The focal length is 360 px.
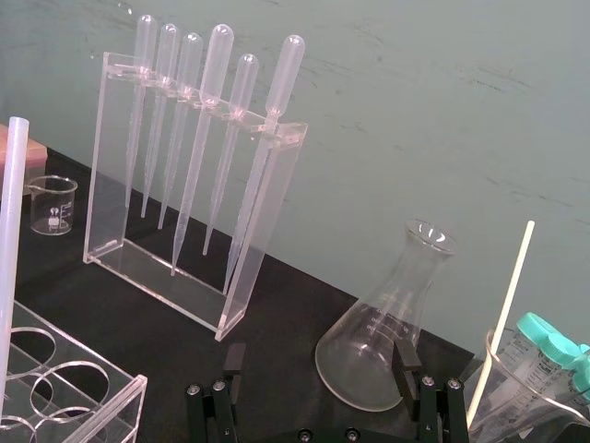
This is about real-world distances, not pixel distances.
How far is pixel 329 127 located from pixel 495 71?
26.8cm

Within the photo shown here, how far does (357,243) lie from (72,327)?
0.504 metres

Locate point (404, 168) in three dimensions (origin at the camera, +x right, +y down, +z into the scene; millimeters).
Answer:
(181, -101, 621)

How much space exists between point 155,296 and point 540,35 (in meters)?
0.601

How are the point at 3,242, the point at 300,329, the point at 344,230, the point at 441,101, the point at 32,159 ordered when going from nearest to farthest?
the point at 3,242 < the point at 300,329 < the point at 32,159 < the point at 441,101 < the point at 344,230

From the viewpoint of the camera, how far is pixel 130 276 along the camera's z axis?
338 millimetres

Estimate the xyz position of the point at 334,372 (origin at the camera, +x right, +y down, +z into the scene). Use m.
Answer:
(0.029, 0.119, 0.297)

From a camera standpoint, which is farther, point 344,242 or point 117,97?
point 344,242

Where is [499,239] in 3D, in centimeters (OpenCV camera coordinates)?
(33.2, 2.0, 59.8)

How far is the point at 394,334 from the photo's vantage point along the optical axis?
274 mm

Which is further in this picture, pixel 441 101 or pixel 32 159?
pixel 441 101

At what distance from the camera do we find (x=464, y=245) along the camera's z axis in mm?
619

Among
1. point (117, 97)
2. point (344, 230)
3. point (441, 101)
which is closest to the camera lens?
point (117, 97)

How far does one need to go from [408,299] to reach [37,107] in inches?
38.97

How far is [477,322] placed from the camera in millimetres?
649

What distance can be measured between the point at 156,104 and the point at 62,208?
15.8cm

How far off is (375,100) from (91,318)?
522 millimetres

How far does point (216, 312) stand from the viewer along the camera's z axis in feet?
1.083

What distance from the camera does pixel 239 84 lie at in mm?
242

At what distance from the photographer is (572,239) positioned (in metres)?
0.564

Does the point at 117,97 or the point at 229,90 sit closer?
the point at 117,97

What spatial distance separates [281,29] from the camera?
62.5cm

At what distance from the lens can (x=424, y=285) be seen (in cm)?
27.6
